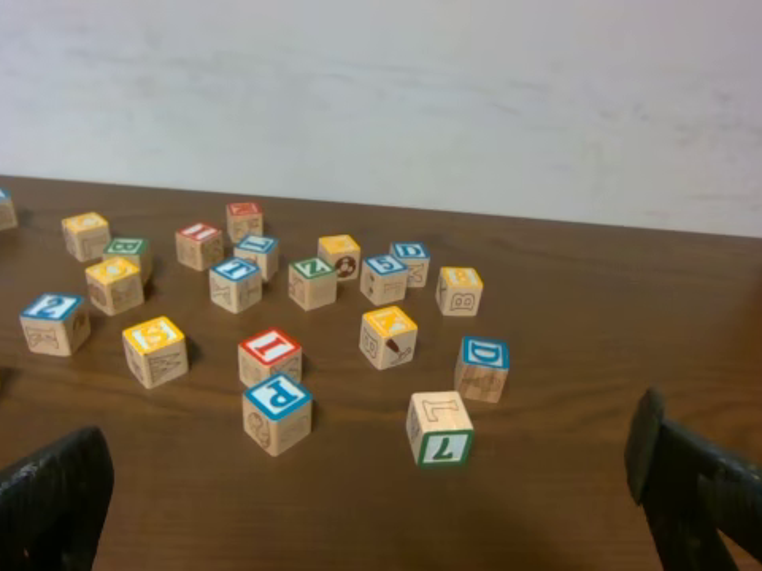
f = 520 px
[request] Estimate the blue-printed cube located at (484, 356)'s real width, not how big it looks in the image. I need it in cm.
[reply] 3.4 cm
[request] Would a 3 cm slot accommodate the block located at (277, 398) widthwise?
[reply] no
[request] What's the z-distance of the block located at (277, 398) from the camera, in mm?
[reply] 292 mm
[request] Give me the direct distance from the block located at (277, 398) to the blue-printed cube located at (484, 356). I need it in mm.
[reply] 141 mm
